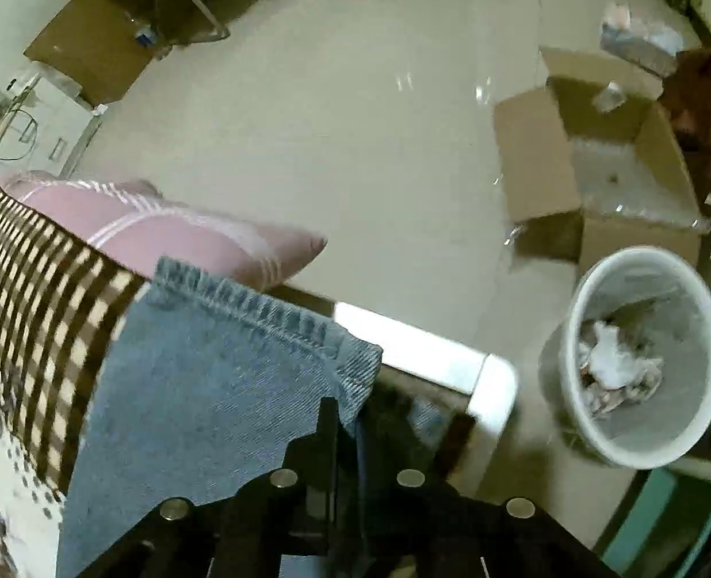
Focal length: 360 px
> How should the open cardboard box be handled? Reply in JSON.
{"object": "open cardboard box", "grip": "hold a side wall, not a loose flap", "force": "gentle, to avoid crushing it", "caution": "keep it upright so nothing inside spills"}
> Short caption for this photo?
Gripper over denim on a bed
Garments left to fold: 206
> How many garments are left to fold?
There are 206 garments left to fold.
> From this vantage point, how far off is the spot at (335, 417)? No need to be exact.
10cm
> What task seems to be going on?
The gripper seems to be handling or folding a piece of denim clothing.
